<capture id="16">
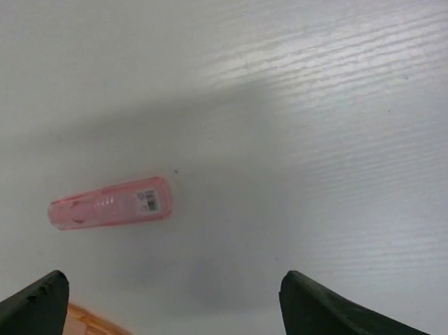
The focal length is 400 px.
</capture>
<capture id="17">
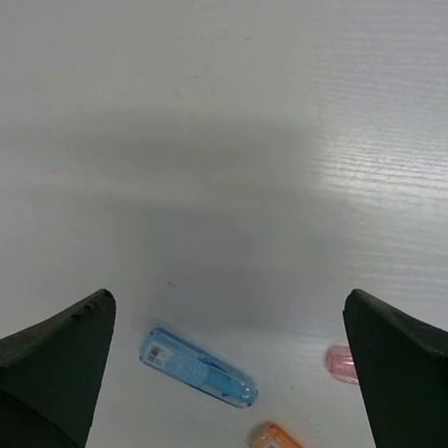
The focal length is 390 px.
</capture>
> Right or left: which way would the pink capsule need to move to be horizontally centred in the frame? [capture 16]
Right.
